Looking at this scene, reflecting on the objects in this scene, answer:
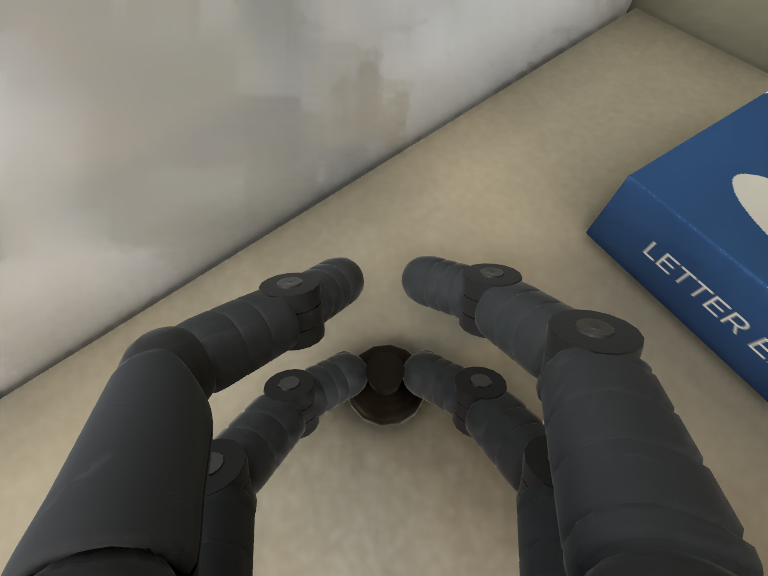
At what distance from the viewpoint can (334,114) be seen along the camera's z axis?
172 millimetres

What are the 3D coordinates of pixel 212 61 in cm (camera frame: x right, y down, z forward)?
(-5.4, -7.2, 12.4)

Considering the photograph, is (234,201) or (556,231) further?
(556,231)

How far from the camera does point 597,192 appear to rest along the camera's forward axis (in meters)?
0.202

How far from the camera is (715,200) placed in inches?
5.85

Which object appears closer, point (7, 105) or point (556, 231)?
point (7, 105)

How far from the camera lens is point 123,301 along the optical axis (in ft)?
0.558

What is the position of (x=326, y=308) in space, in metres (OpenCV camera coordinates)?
(-0.016, 0.006, 0.108)

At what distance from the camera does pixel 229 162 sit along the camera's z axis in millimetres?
155

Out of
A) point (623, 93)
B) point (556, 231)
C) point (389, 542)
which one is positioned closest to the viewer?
point (389, 542)

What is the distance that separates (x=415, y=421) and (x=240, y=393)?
72mm

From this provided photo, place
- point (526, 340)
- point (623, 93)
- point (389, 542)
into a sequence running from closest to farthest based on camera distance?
point (526, 340) → point (389, 542) → point (623, 93)

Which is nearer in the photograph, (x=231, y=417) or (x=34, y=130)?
(x=34, y=130)

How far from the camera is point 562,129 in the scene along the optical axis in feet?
0.732

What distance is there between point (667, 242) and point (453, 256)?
0.280 ft

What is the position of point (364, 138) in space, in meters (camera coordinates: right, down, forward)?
(-0.010, -0.075, 0.195)

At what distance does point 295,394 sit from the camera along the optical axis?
0.392 ft

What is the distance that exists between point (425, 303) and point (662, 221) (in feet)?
0.346

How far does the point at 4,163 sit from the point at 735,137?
259 mm

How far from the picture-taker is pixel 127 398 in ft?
0.200

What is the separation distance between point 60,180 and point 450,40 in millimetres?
169

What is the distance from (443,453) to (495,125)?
18.0cm

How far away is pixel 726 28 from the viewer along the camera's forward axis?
244 mm
